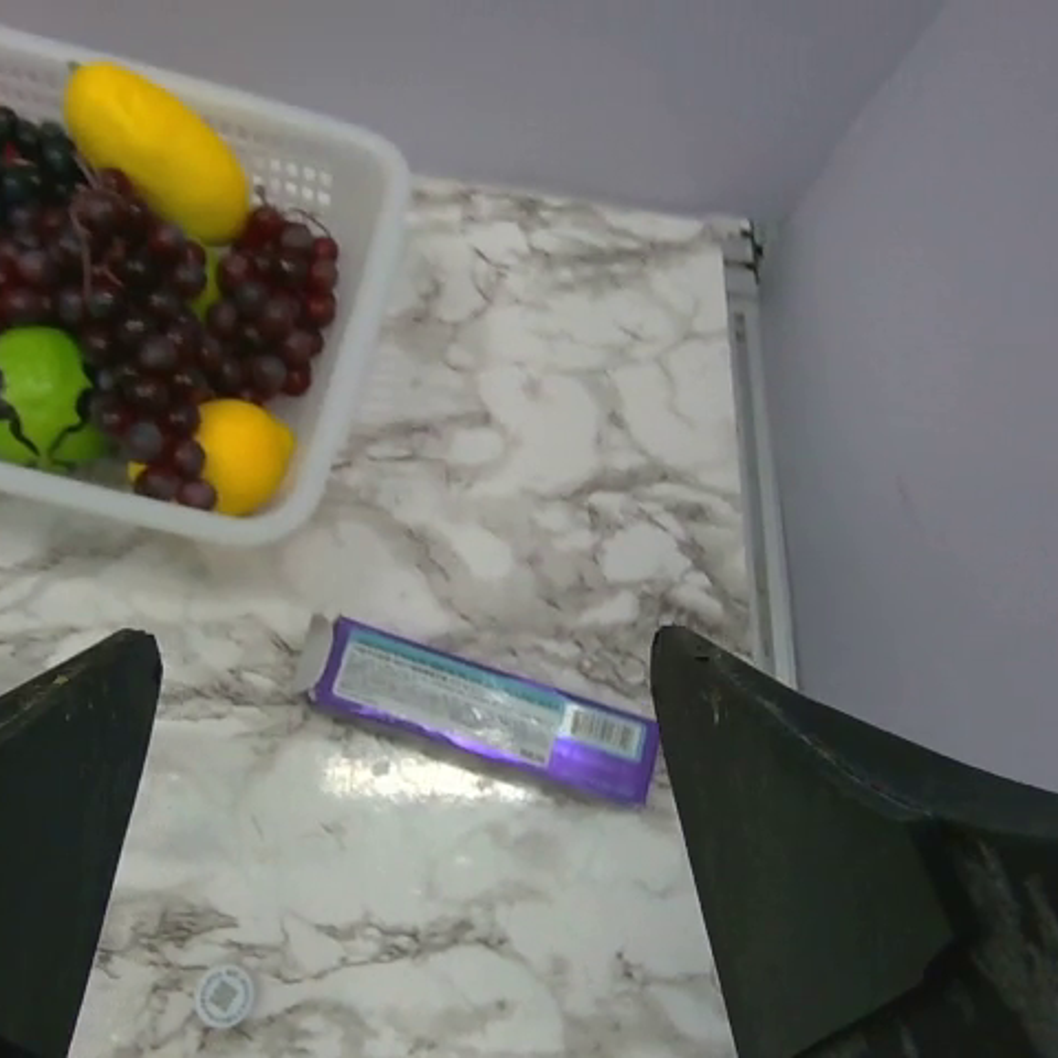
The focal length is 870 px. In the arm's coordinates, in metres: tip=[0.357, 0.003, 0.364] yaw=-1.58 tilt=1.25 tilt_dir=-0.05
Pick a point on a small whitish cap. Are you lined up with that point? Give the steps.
Small whitish cap: at (225, 986)
Spot straight below the gripper: (342, 804)
Offset right in the picture: about -0.056 m
Offset up in the picture: about -0.088 m
Picture right, in the arm's axes = (cos(yaw), sin(yaw)) = (cos(-1.58), sin(-1.58)) = (-0.009, -1.000)
Picture up, in the arm's axes = (-sin(yaw), cos(yaw)) = (1.000, -0.009)
Move = offset right * picture right + offset up * picture up = -0.056 * (-0.009, -1.000) + (-0.088) * (1.000, -0.009) = (-0.087, 0.057) m
New position = tip + move = (0.357, 0.003) + (-0.087, 0.057) = (0.270, 0.060) m
Length of the move = sqrt((-0.087)^2 + 0.057^2) = 0.104 m
Lined up (within 0.02 m)? 0.104 >= 0.02, so no
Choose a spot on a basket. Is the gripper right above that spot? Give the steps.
Basket: at (314, 164)
Spot straight below the gripper: (342, 804)
Offset right in the picture: about -0.031 m
Offset up in the picture: about 0.359 m
Picture right, in the arm's axes = (cos(yaw), sin(yaw)) = (cos(-1.58), sin(-1.58)) = (-0.009, -1.000)
Picture up, in the arm's axes = (-sin(yaw), cos(yaw)) = (1.000, -0.009)
Move = offset right * picture right + offset up * picture up = -0.031 * (-0.009, -1.000) + 0.359 * (1.000, -0.009) = (0.359, 0.028) m
New position = tip + move = (0.357, 0.003) + (0.359, 0.028) = (0.716, 0.031) m
Length of the move = sqrt(0.359^2 + 0.028^2) = 0.360 m
Lined up (within 0.02 m)? 0.360 >= 0.02, so no
